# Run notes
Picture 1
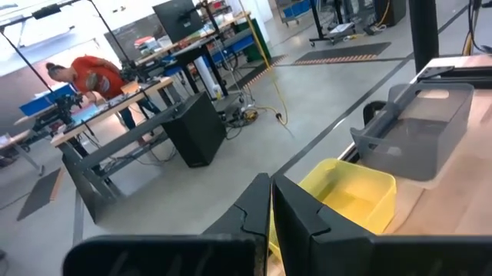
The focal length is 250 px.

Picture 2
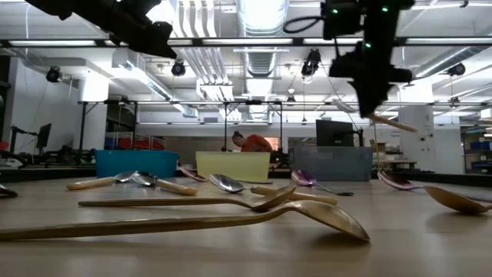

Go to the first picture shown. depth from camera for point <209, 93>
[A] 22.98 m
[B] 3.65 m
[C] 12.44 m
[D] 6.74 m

[B] 3.65 m

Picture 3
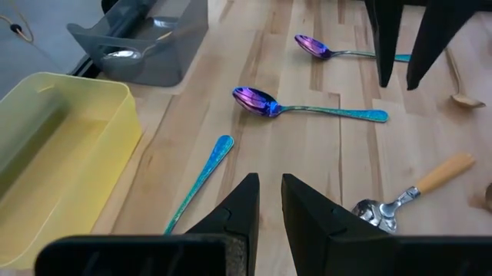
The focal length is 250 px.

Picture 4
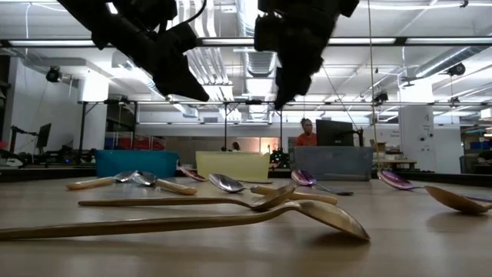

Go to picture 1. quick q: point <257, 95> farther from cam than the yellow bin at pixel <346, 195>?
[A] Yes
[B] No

[A] Yes

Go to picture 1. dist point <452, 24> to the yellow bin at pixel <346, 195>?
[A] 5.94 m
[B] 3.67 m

[B] 3.67 m

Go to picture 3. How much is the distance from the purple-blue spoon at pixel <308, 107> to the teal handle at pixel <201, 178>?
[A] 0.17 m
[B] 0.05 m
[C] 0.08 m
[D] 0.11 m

[A] 0.17 m

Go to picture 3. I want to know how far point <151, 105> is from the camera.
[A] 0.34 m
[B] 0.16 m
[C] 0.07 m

[A] 0.34 m

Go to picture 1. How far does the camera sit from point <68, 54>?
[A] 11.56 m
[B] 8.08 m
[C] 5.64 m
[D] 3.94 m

[D] 3.94 m

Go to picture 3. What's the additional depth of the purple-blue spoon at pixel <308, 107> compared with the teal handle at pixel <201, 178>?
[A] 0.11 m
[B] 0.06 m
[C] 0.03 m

[B] 0.06 m

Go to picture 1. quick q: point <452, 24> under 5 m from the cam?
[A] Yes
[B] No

[A] Yes

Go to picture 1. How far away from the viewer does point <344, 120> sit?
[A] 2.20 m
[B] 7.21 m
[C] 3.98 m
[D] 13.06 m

[A] 2.20 m

